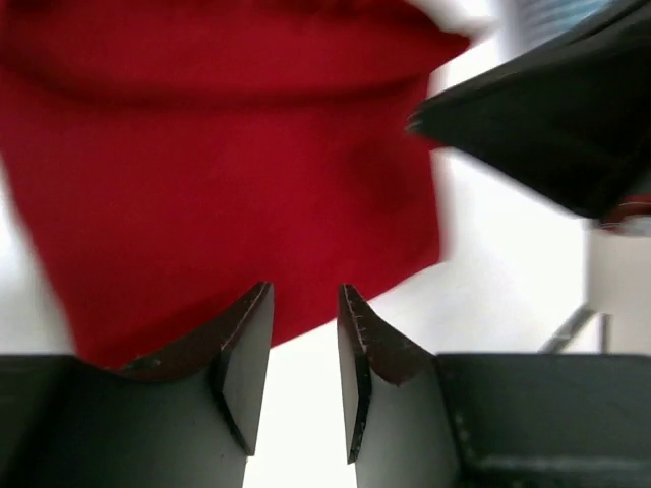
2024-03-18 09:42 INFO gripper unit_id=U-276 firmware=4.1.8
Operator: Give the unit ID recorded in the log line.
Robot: U-276
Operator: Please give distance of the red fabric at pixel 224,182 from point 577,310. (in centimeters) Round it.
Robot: 61
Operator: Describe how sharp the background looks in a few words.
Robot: Blurry and out of focus
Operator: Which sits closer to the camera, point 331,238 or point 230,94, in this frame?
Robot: point 230,94
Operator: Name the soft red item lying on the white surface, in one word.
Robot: Cloth
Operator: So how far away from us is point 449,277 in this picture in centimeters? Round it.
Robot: 35
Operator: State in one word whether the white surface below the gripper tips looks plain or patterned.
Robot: Plain
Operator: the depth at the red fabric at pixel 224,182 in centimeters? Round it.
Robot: 20
